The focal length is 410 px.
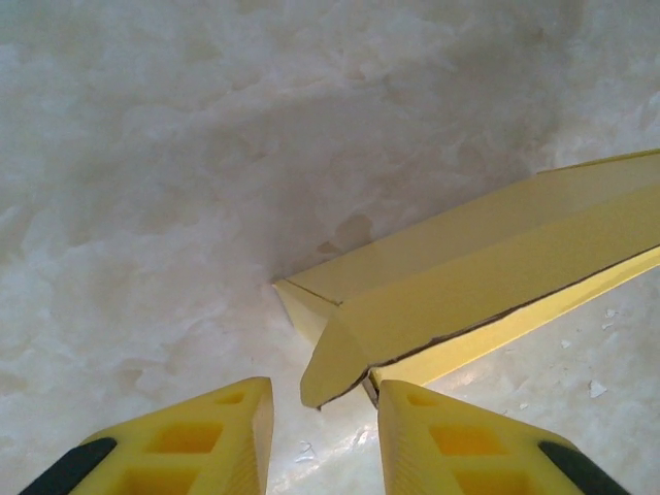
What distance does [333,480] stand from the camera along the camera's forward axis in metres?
0.244

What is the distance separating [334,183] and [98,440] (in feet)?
0.696

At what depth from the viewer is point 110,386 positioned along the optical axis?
0.219 m

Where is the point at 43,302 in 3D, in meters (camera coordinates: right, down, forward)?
(-0.149, 0.028, 0.215)

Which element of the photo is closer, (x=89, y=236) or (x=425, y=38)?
(x=89, y=236)

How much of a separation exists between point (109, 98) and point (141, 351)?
144 millimetres

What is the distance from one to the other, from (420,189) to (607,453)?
0.237 meters

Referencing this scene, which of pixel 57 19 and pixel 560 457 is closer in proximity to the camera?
pixel 560 457

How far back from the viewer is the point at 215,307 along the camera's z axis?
0.236 meters

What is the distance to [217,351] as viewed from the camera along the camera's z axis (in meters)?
0.234

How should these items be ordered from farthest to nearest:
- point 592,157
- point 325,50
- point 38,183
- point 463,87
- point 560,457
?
1. point 592,157
2. point 463,87
3. point 325,50
4. point 38,183
5. point 560,457

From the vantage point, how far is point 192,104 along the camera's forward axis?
240 mm

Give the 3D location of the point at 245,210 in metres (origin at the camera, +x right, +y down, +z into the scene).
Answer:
(-0.046, -0.024, 0.244)

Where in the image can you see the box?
(340, 356)

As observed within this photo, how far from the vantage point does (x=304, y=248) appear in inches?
9.86

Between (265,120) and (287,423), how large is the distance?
184mm

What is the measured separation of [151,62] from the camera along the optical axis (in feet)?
0.775

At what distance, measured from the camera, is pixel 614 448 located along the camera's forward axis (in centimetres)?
29.3
